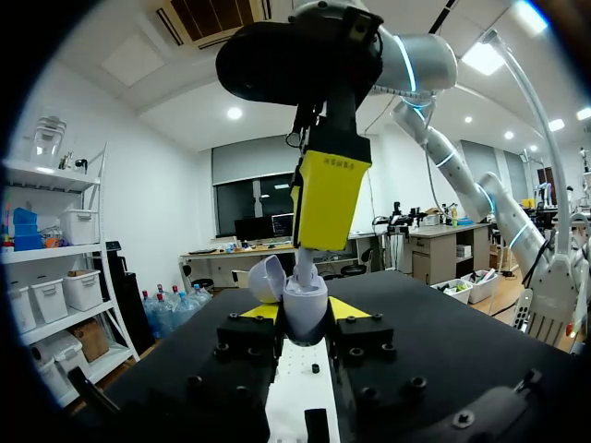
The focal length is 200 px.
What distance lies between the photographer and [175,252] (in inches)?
88.53

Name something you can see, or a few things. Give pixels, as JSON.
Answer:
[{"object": "small white earbud", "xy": [304, 268]}]

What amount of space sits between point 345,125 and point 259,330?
3.64 inches

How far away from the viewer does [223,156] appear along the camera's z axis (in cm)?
305.9

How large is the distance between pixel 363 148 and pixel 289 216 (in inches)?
108.31

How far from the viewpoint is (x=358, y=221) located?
9.837ft

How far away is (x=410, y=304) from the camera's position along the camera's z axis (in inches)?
15.19

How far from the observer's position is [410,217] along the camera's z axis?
1894 mm

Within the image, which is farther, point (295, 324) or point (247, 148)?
point (247, 148)

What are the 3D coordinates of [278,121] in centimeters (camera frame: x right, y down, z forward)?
(-37.5, -150.1, 250.7)

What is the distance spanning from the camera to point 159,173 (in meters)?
1.981

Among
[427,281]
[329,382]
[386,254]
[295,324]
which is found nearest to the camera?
[295,324]

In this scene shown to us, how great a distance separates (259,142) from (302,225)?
337.7 centimetres

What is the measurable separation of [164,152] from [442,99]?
3938 mm

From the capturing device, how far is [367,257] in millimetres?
1929

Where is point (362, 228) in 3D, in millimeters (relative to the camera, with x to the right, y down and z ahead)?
(919, 49, 2990)

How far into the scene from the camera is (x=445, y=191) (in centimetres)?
273.0

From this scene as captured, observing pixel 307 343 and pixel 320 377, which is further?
pixel 320 377
